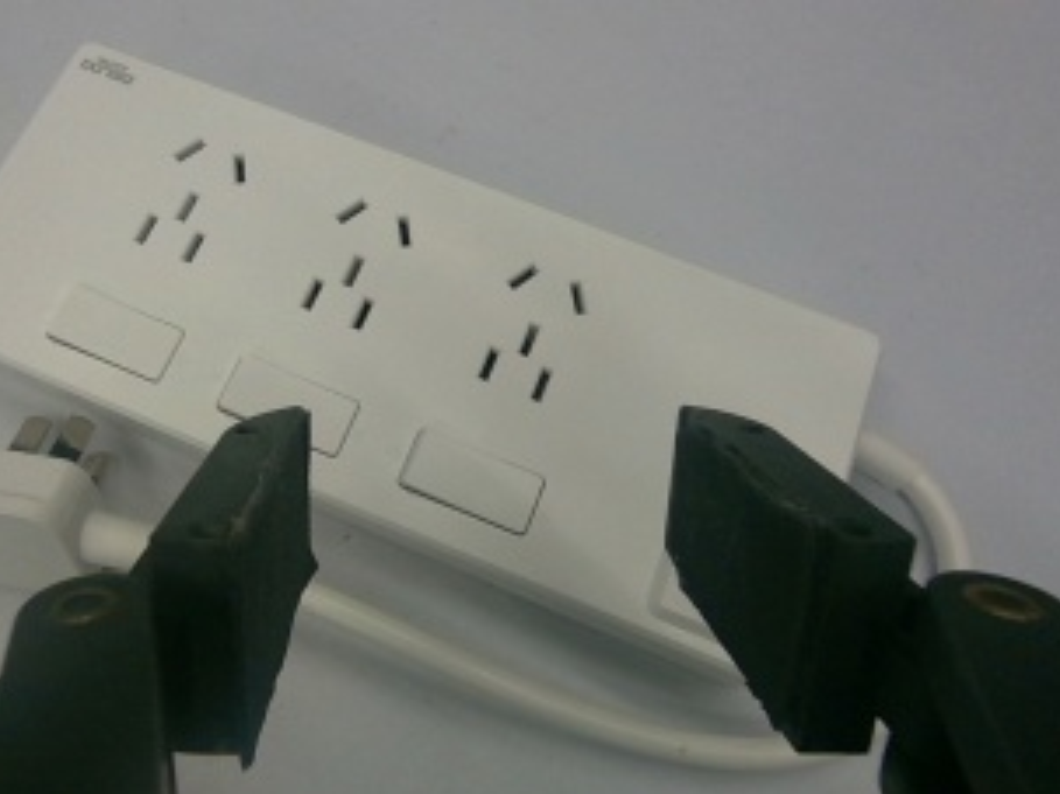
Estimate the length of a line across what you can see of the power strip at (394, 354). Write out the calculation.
Physical size ≈ 8.5 cm
Opposite edges: (331, 511), (464, 183)
Apparent size = √((464 − 331)² + (511 − 183)²) = 354 px
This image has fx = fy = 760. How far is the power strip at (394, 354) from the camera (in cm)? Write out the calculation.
Distance from the camera = focal length × physical size / apparent size = 760 × 8.5 / 354 = 18.2 cm
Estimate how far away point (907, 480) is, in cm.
18.2
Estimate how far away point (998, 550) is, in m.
0.186
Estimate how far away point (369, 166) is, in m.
0.186
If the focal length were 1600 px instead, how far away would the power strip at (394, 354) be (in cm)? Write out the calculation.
Distance from the camera = focal length × physical size / apparent size = 1600 × 8.5 / 354 = 38.4 cm
